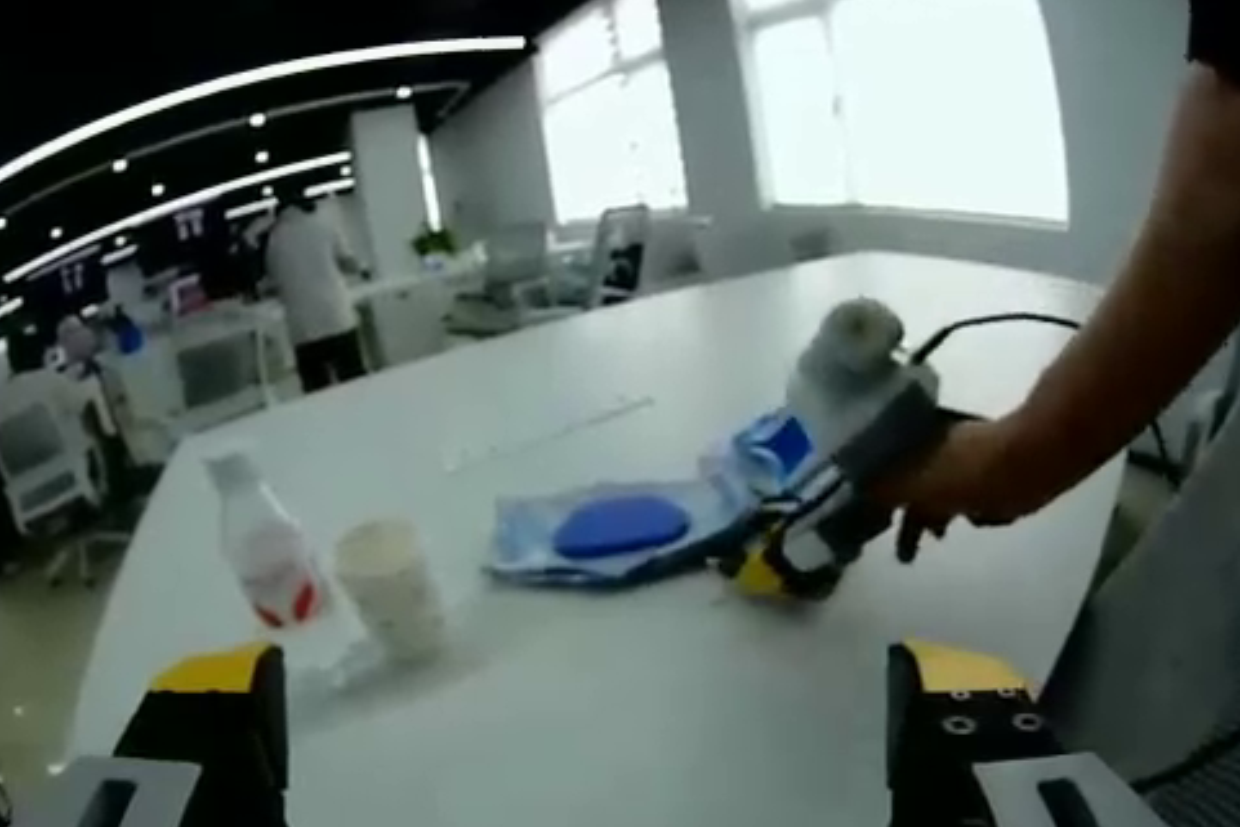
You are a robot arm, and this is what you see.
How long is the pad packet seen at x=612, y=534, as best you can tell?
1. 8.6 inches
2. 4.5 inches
1
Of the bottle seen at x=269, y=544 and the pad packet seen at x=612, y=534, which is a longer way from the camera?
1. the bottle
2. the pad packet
2
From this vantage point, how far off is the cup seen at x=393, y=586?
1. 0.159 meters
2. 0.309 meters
2
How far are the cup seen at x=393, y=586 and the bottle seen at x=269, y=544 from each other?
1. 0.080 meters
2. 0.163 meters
1
